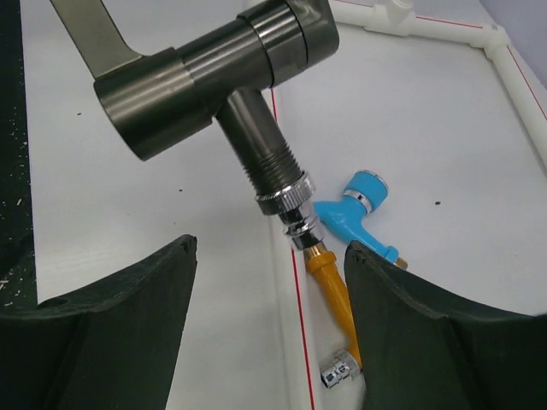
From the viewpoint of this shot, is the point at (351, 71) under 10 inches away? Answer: No.
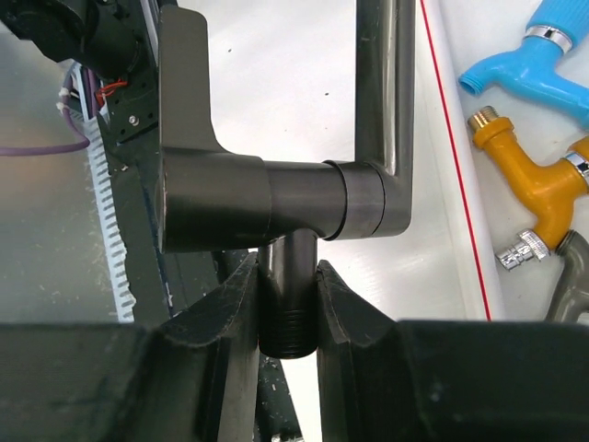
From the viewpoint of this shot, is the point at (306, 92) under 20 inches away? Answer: Yes.
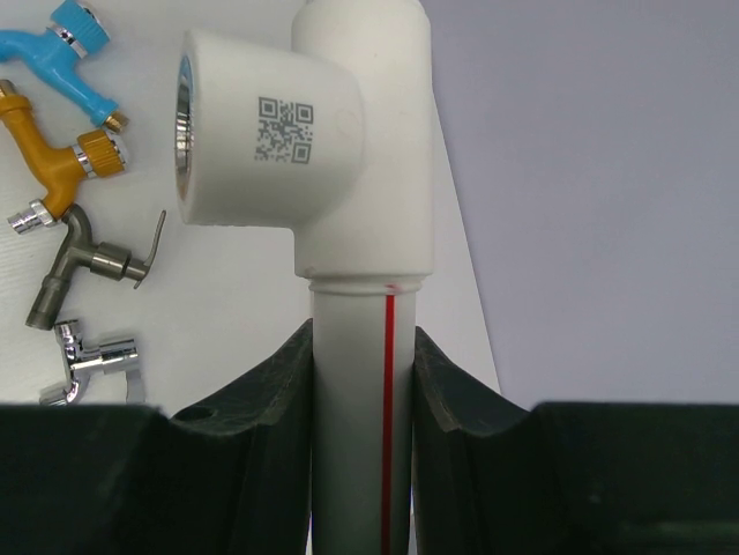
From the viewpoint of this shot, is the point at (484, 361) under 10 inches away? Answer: No.
